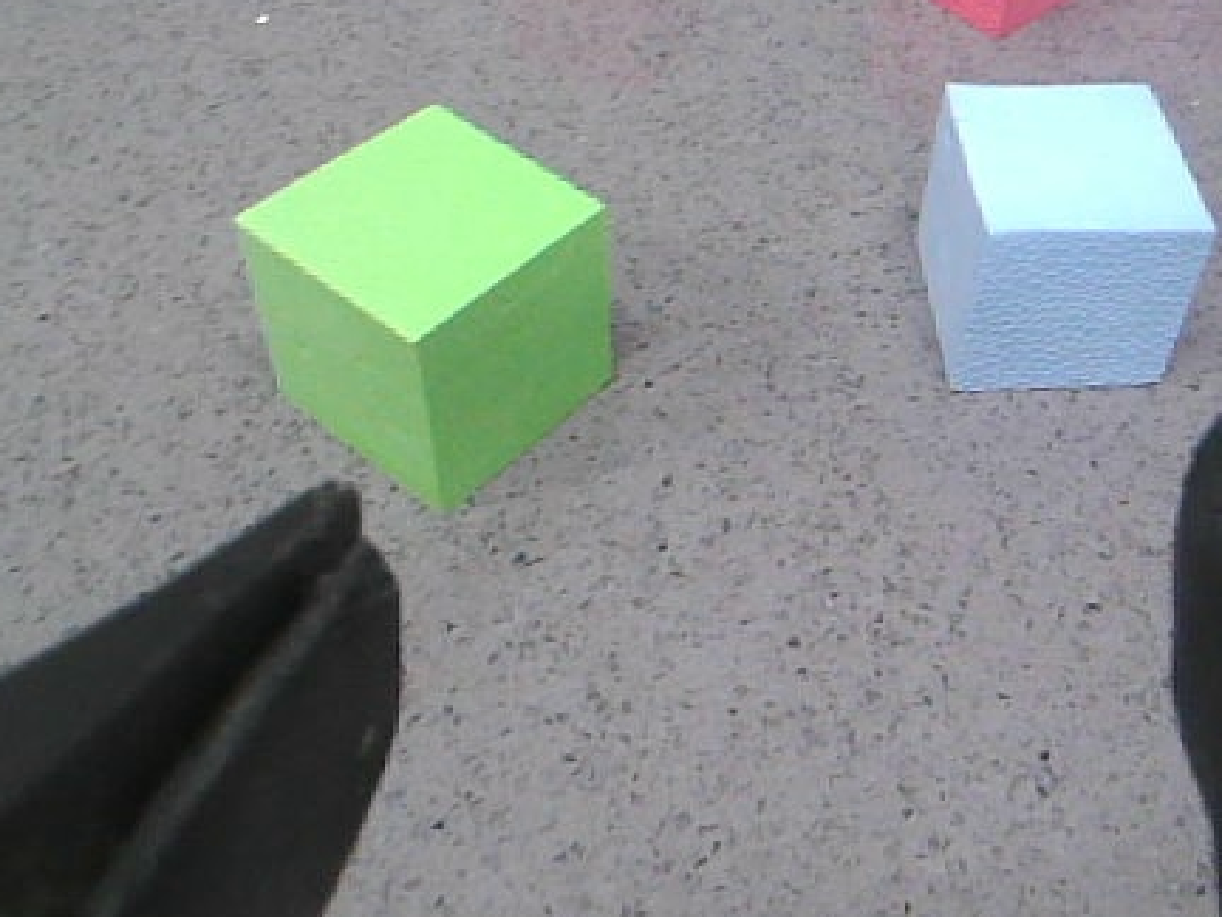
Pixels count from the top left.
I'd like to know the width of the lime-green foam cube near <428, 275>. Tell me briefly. Around 8.8 cm across.
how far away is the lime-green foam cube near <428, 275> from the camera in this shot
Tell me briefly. Looks like 30.8 cm.
